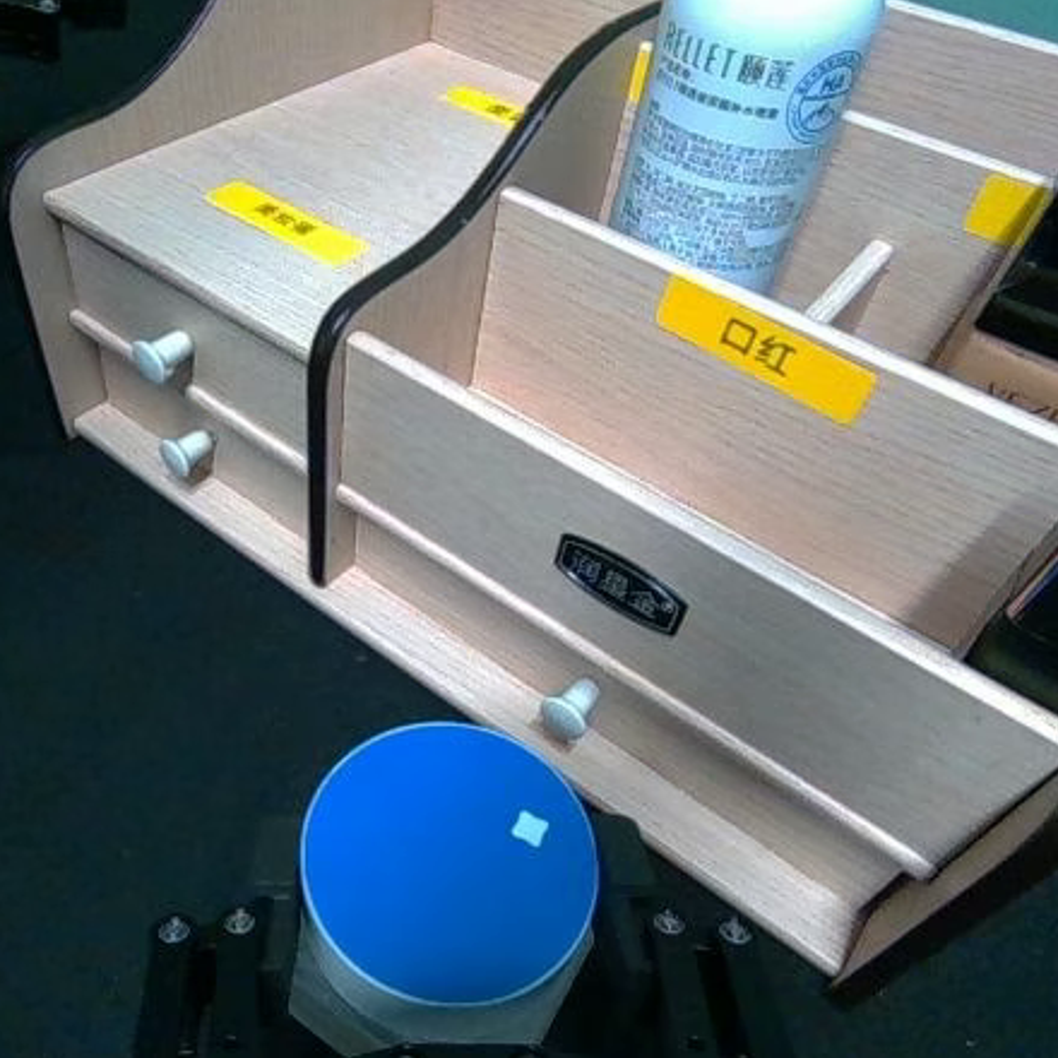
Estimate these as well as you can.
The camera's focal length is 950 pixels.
* **estimated width of the blue lid (millimetres):** 46
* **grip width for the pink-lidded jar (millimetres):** no pink-lidded jar in this image
* **box pixel:** column 696, row 527
